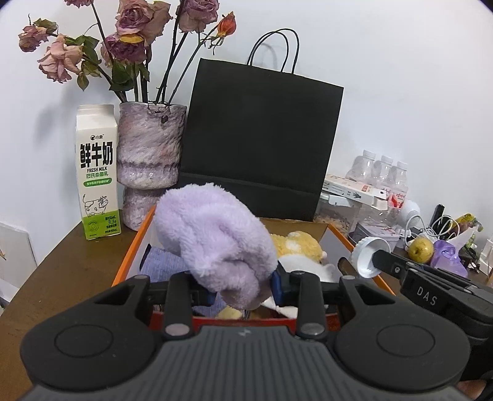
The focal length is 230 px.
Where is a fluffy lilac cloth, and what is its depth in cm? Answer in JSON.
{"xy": [216, 244], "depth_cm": 9.4}
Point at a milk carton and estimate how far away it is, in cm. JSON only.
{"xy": [97, 176], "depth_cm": 31.9}
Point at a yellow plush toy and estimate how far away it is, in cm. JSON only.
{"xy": [299, 242], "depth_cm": 28.3}
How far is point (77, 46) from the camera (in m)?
0.199
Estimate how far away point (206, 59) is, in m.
0.320
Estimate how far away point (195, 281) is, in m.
0.098
